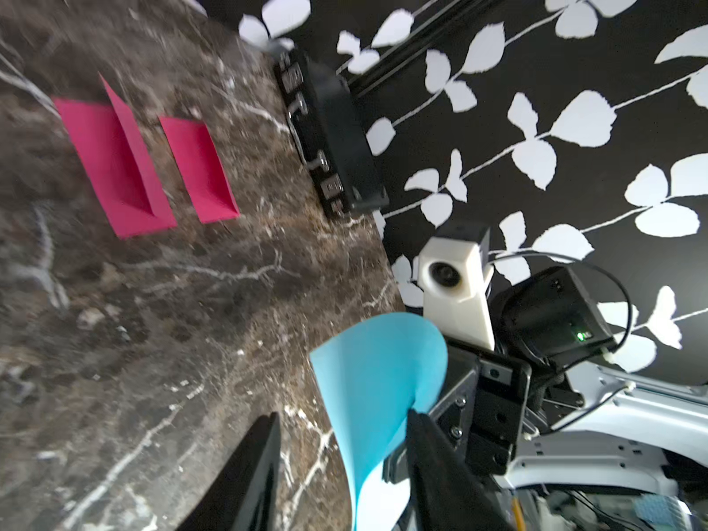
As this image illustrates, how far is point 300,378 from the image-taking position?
37.9 centimetres

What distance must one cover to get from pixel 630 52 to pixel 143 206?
83.6cm

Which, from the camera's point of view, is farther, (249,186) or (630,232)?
(630,232)

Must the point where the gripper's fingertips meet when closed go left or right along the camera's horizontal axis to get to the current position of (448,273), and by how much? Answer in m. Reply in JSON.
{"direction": "right", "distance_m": 0.058}

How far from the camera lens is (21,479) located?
168 mm

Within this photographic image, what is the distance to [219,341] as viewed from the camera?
0.979 feet

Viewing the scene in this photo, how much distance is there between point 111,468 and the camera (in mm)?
203

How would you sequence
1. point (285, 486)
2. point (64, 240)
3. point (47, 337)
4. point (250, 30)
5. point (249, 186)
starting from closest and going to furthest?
point (47, 337), point (64, 240), point (285, 486), point (249, 186), point (250, 30)

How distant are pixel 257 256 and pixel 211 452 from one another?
0.20 meters

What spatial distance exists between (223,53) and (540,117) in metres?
0.63

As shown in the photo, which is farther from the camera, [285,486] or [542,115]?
[542,115]

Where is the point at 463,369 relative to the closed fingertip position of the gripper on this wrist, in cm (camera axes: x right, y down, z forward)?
(6.6, 0.8, 7.9)

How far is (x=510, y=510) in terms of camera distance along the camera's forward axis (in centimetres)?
74.0

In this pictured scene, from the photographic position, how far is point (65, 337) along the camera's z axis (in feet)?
0.66

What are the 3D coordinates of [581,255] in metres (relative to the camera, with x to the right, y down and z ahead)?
(0.480, -0.021, 0.646)

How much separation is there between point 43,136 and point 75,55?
91 millimetres

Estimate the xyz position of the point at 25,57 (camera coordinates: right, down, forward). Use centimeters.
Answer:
(-26.1, -15.5, 22.2)

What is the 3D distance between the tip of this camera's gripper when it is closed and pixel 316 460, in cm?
32.1

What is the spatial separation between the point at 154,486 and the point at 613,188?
82.5 cm

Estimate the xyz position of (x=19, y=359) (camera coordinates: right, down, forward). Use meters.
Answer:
(-0.209, 0.055, 0.179)

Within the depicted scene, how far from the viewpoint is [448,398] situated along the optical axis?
0.544 feet

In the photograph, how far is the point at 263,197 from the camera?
0.42 metres

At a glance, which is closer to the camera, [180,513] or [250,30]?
[180,513]

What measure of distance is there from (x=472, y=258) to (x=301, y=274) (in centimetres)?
31.1

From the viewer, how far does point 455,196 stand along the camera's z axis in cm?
74.0

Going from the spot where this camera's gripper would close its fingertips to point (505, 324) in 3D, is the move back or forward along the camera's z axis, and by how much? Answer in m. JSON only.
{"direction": "forward", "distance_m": 0.144}

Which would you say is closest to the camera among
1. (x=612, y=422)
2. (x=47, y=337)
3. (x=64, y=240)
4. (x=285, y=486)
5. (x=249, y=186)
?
(x=47, y=337)
